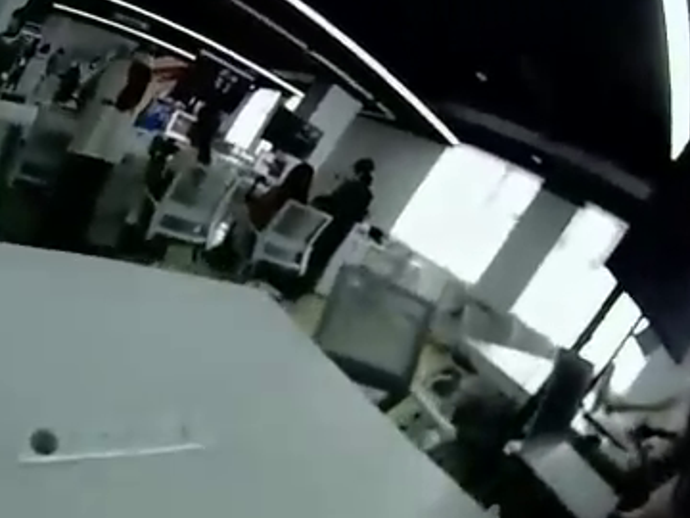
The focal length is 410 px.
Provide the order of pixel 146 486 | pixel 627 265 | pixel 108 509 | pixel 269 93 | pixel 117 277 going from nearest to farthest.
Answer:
pixel 108 509
pixel 146 486
pixel 627 265
pixel 117 277
pixel 269 93

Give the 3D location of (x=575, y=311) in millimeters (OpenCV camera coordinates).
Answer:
(2596, 506, 4048)

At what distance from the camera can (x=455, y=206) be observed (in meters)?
5.459

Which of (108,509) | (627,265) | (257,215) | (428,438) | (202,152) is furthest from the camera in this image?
(257,215)

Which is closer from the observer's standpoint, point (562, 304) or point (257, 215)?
point (257, 215)

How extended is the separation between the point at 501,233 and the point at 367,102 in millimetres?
3277

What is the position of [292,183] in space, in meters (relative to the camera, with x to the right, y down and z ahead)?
(-0.426, -0.605, 3.162)

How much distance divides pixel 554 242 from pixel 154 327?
4.720m

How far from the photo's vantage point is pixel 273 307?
1.137m

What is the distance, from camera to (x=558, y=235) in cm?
445.5

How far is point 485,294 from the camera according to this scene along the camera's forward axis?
481.7 centimetres

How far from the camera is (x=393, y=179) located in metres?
6.243

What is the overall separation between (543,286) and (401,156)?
3.093 m

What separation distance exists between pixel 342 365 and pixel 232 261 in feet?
8.599

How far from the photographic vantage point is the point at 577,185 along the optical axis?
447.9 cm

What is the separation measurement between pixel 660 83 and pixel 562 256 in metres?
2.740

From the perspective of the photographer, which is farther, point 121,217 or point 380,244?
point 380,244

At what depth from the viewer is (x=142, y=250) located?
8.991 ft

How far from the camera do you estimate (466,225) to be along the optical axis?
5.266m

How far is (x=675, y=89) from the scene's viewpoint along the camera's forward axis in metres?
1.393

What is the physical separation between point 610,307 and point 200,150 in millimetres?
2578

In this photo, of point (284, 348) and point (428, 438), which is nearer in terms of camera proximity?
point (284, 348)

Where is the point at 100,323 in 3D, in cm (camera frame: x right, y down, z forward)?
(-44.9, 7.9, 63.6)
